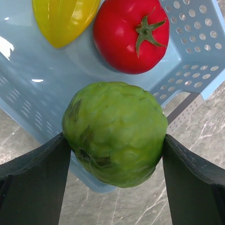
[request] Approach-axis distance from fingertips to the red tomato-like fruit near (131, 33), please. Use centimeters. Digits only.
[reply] 9.5
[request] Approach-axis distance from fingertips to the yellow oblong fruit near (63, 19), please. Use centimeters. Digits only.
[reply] 10.0
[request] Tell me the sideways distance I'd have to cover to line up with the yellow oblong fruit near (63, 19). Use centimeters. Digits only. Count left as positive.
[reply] +5.2
